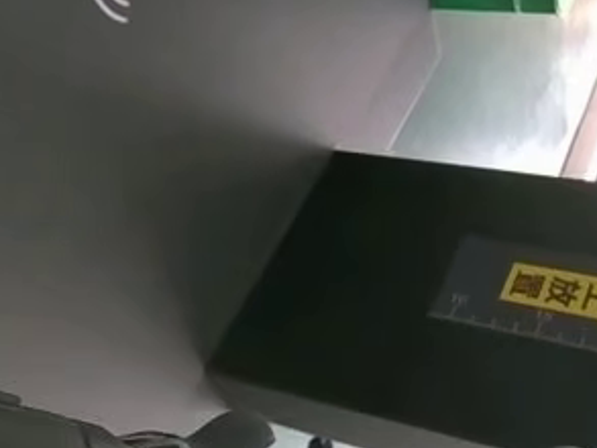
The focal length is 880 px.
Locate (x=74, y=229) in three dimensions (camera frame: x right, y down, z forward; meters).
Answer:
(-0.080, 0.002, 0.326)

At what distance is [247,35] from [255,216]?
8.4 cm

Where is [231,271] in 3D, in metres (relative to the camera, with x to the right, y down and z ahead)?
(-0.030, 0.023, 0.411)

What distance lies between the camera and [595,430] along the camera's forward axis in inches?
12.83

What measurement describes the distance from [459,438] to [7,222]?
187mm

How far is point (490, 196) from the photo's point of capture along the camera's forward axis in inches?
16.45

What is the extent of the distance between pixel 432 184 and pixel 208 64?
128mm

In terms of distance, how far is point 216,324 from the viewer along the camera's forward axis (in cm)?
40.7

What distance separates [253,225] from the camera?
0.424 meters

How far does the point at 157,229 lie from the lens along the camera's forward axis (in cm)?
36.5

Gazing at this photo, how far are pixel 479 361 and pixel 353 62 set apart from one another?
20.1 centimetres

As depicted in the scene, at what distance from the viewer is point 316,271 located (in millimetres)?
421

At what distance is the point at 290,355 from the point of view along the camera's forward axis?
39.4 centimetres

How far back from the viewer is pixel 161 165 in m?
0.362

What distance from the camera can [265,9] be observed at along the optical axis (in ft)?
1.349

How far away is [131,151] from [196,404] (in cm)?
12.3

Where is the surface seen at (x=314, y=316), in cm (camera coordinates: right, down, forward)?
(0.8, 4.3, 40.3)

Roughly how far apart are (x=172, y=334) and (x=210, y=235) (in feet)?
0.157
